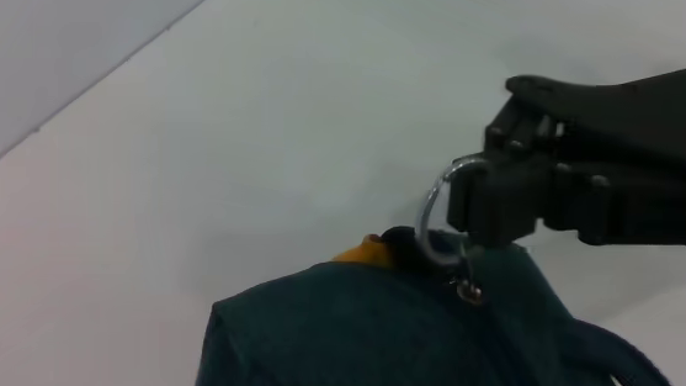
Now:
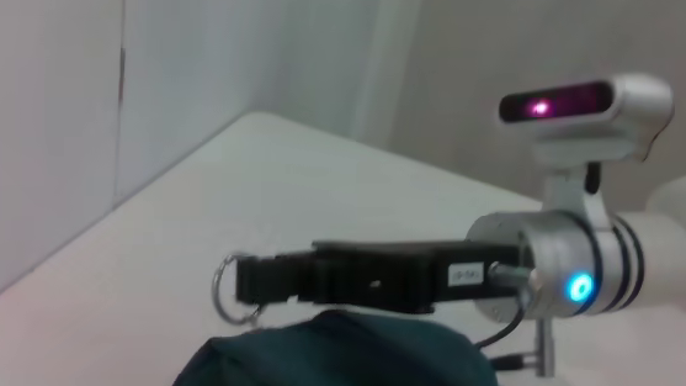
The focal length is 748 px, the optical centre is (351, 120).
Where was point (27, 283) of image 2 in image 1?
[164, 40]
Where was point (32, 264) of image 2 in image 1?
[168, 21]
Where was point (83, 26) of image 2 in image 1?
out of view
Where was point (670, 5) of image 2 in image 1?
out of view
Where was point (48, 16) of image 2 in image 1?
out of view
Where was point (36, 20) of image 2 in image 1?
out of view
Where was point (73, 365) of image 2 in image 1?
[211, 127]
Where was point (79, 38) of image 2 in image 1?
out of view
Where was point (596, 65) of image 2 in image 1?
out of view
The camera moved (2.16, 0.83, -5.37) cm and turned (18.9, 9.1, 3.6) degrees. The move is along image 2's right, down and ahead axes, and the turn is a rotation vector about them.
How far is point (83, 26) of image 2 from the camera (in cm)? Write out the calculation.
In image 1: out of view, so can't triangulate
Estimated depth ≈ 53.8 cm
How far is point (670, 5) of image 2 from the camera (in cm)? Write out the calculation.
In image 1: out of view, so can't triangulate
Estimated depth ≈ 137.6 cm
